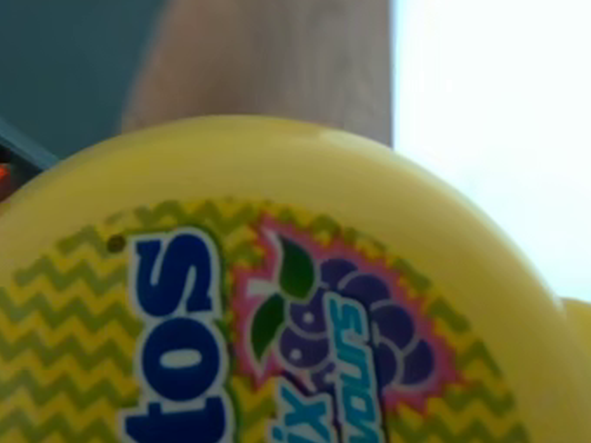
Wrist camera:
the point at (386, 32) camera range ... 57.8 cm
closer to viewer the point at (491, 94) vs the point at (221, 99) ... the point at (221, 99)
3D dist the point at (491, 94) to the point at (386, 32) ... 12.0 cm
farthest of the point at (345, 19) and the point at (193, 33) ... the point at (345, 19)
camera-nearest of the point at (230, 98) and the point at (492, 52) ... the point at (230, 98)
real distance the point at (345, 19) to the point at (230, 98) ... 13.4 cm
